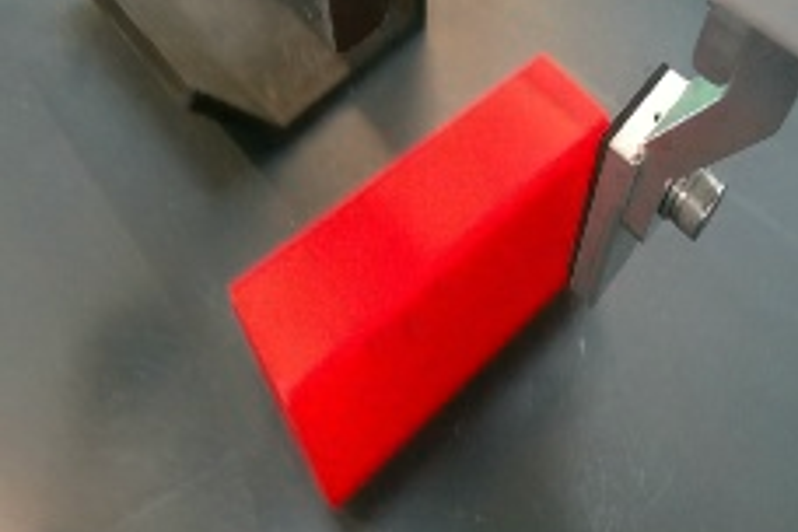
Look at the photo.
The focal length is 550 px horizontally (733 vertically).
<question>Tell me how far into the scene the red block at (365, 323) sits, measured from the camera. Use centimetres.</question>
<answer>11.9 centimetres.</answer>
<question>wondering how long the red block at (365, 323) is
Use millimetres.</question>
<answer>99 millimetres.</answer>
